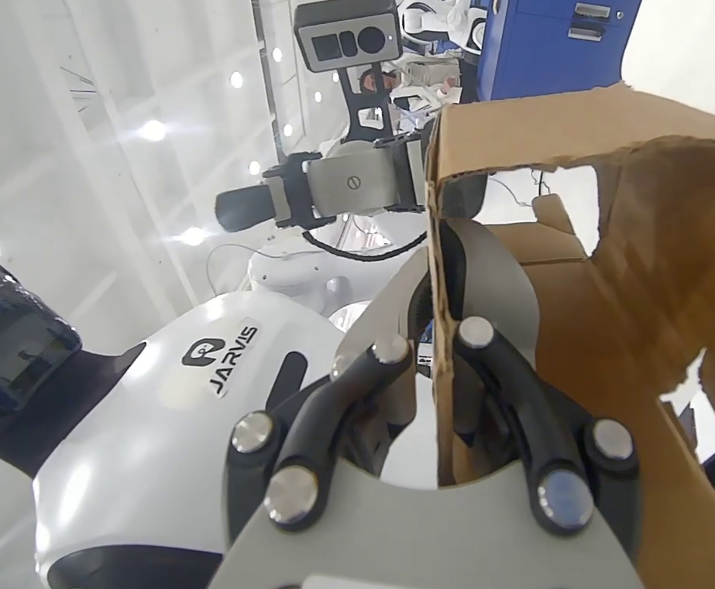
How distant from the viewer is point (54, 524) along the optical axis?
319mm

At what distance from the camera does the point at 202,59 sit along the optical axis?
14.033ft

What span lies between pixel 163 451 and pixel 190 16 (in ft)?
17.08

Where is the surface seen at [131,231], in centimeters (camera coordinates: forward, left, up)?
(388.8, 215.2, 61.2)

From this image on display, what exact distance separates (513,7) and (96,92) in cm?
380.4

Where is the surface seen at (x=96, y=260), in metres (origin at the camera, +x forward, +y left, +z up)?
(3.647, 2.305, 0.309)

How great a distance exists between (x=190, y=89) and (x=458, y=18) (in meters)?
3.55

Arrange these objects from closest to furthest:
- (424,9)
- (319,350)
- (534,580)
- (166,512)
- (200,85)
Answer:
1. (534,580)
2. (166,512)
3. (319,350)
4. (424,9)
5. (200,85)

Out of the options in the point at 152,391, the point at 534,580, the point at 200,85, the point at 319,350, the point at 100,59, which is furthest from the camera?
the point at 200,85

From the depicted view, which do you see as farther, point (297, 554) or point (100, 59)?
point (100, 59)

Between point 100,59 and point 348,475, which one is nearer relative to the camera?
point 348,475

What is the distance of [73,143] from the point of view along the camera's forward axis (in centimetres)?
329.9

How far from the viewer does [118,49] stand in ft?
11.35

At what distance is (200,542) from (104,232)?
161.32 inches

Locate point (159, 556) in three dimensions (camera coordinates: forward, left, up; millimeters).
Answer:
(283, 131, -175)

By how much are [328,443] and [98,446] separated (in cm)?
33.4

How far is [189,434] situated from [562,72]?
133.8 centimetres

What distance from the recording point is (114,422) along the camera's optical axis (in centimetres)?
33.5

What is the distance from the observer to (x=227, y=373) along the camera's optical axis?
33.7 cm

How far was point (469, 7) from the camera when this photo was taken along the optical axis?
1.75m

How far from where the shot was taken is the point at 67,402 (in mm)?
384

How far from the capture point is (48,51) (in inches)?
117.56

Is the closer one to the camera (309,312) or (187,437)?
(187,437)
